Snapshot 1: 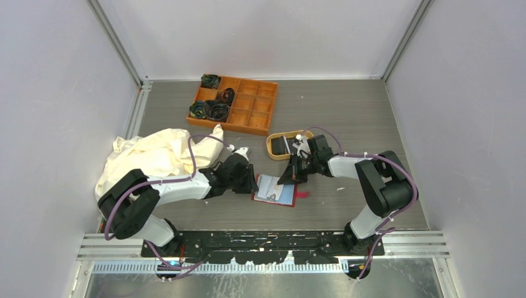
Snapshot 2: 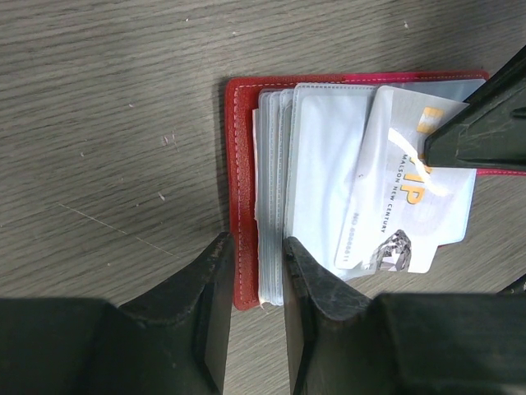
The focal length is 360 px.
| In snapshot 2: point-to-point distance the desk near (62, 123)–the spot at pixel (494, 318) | 12.6 centimetres |
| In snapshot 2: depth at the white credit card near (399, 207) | 16.9 centimetres |
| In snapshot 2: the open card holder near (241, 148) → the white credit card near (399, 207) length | 8.2 centimetres |
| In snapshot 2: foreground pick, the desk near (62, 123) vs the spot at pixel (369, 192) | the desk near (62, 123) |
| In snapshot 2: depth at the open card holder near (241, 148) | 14.1 centimetres |
